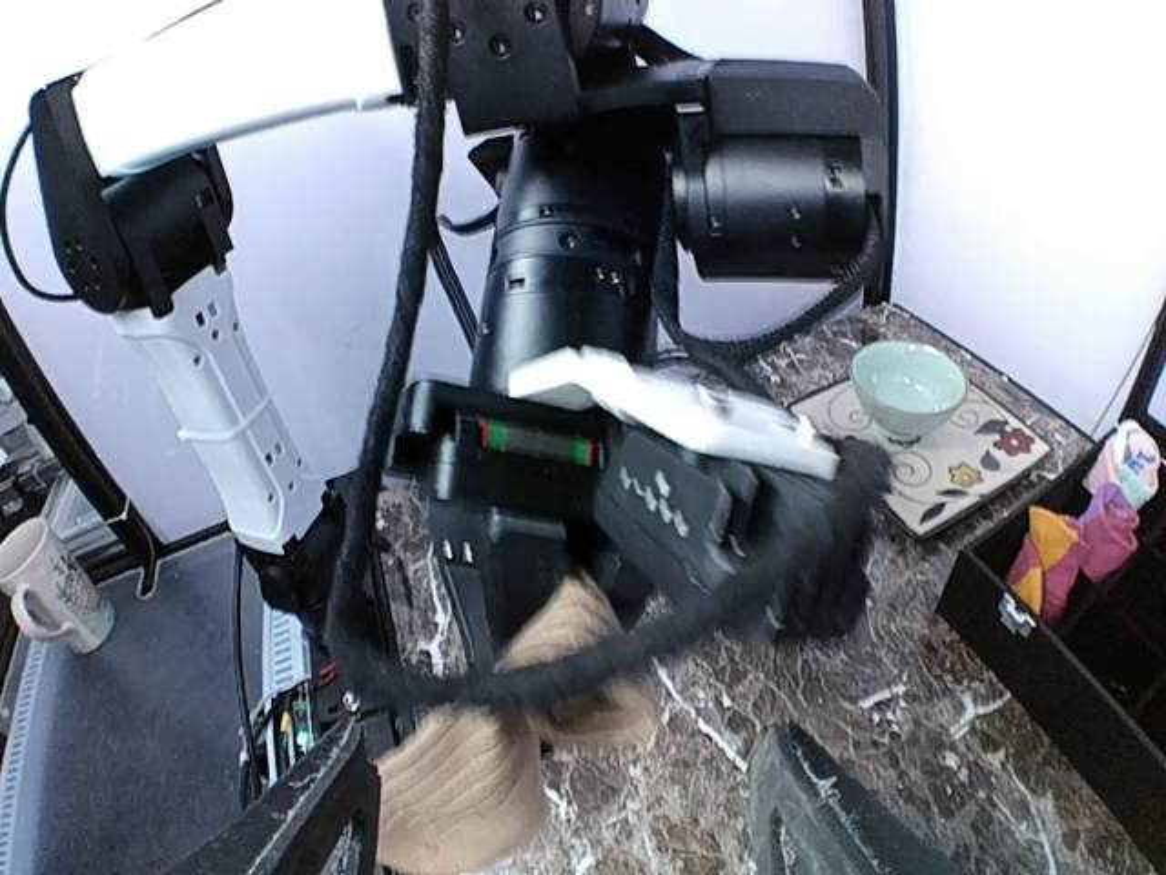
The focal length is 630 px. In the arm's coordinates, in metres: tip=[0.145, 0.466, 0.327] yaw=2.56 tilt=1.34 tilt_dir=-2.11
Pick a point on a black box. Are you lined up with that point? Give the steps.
Black box: pixel (1086, 679)
Where the gripper would land if lowered straight down: below the image
Offset right in the image ~ 0.283 m
Offset up in the image ~ 0.079 m
Image right, in the arm's axes = (cos(yaw), sin(yaw)) = (cos(2.56), sin(2.56)) = (-0.836, 0.549)
Image up, in the arm's axes = (-sin(yaw), cos(yaw)) = (-0.549, -0.836)
Move = offset right * image right + offset up * image up = 0.283 * (-0.836, 0.549) + 0.079 * (-0.549, -0.836) = (-0.280, 0.089) m
New position = tip + move = (0.145, 0.466) + (-0.280, 0.089) = (-0.135, 0.555) m
Distance to move = sqrt((-0.280)**2 + 0.089**2) = 0.294 m
Lined up (within 0.02 m)? 0.294 >= 0.02, so no
